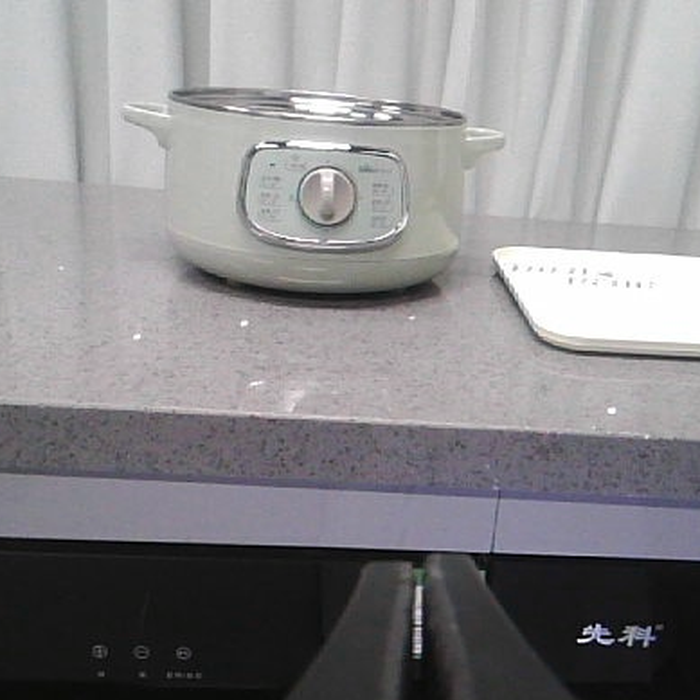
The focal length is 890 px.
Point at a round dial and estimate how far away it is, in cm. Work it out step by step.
Position in the image: (326, 197)
Edges: (326, 166), (326, 225)
Size in pixels = 225 − 166 = 59 px
Physical size ≈ 4.0 cm
Distance from the camera = focal length × physical size ÷ size in pixels = 890 × 4.0 ÷ 59 = 60.3 cm
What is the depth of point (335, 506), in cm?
50.8
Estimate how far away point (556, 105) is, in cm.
102.9
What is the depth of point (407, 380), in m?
0.537
